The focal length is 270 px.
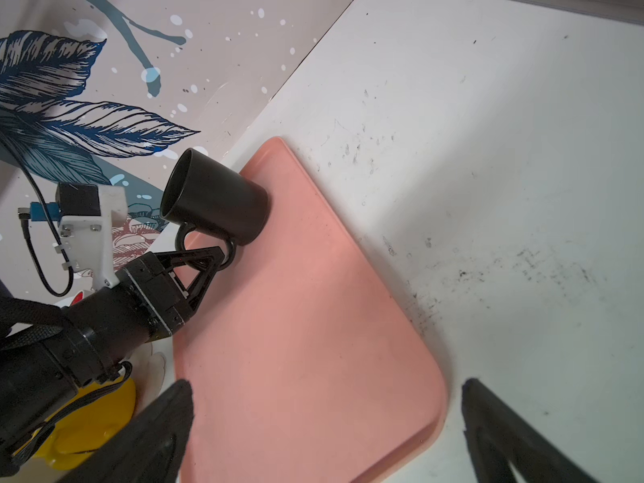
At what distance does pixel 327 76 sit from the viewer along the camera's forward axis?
388 mm

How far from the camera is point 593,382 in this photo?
0.136m

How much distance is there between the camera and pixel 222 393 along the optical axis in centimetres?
29.1

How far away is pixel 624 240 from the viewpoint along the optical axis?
0.146m

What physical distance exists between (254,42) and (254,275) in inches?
14.59

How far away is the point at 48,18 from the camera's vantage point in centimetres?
36.0

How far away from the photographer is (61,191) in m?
0.234

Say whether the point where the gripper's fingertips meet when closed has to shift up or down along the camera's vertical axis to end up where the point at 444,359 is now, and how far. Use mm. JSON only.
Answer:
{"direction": "down", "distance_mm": 24}

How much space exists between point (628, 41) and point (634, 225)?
0.128 metres

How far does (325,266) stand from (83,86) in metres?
0.464

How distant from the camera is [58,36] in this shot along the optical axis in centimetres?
37.3

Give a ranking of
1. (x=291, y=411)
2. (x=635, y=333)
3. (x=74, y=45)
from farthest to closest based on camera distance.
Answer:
(x=74, y=45) → (x=291, y=411) → (x=635, y=333)

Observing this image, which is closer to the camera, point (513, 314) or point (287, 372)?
point (513, 314)

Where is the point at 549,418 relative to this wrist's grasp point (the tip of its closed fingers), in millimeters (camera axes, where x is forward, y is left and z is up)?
(46, -118, -38)

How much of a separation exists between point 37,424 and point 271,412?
0.535 ft

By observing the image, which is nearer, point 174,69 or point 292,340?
point 292,340

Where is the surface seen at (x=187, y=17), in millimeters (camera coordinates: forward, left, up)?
(403, 200, 313)

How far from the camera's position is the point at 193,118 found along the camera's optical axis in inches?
19.29

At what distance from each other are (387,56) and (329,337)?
0.309 meters

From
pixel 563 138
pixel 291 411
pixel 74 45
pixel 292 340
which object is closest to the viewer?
pixel 563 138

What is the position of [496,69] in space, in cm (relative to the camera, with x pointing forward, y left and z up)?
(22.9, -15.1, 14.0)

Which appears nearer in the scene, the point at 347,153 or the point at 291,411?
the point at 291,411

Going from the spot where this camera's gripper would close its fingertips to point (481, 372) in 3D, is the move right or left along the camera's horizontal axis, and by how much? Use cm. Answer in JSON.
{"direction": "right", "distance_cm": 9.7}

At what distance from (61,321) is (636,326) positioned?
36.1 cm

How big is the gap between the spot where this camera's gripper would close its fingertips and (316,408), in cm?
14.6

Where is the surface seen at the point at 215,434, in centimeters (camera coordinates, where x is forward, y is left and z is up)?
(27.6, 10.7, -18.1)

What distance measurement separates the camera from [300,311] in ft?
0.862
